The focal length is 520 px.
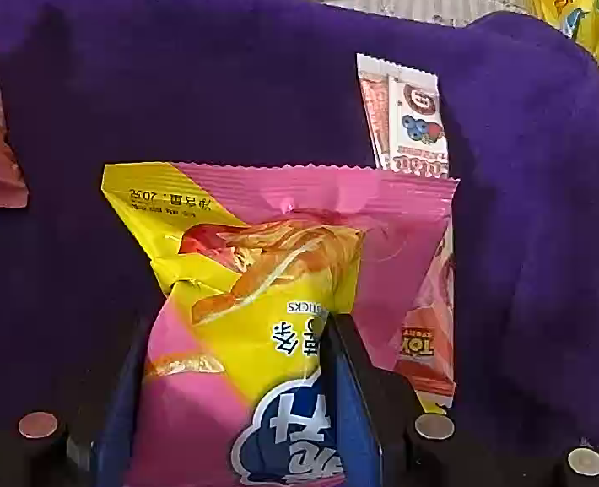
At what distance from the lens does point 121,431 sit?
85 mm

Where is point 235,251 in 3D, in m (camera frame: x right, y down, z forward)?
(-0.014, 0.002, 0.113)

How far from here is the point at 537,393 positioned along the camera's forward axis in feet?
0.510

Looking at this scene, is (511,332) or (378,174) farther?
(511,332)

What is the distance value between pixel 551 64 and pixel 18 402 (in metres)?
0.247

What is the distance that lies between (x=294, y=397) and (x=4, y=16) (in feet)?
0.745

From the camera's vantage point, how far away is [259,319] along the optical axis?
0.332 feet

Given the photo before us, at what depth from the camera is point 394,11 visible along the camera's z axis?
243 mm

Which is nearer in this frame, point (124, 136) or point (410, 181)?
point (410, 181)

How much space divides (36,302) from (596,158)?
22.1cm

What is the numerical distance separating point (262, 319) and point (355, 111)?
12.8cm

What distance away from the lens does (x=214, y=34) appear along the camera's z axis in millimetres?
204

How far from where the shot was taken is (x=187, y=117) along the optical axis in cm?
21.1

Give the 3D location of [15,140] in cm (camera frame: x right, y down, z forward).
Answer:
(-12.8, -4.5, 20.8)

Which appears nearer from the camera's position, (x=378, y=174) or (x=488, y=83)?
(x=378, y=174)

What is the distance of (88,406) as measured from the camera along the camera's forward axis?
0.266 ft

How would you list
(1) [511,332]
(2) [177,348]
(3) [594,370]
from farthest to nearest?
(1) [511,332] → (3) [594,370] → (2) [177,348]

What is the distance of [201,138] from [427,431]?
0.161 meters

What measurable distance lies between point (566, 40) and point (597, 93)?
28mm

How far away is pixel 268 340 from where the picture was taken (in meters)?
0.099

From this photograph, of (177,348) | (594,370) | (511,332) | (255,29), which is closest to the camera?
(177,348)

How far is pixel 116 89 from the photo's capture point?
214 millimetres

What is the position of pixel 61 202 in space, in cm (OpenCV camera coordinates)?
(-9.8, -1.6, 19.9)
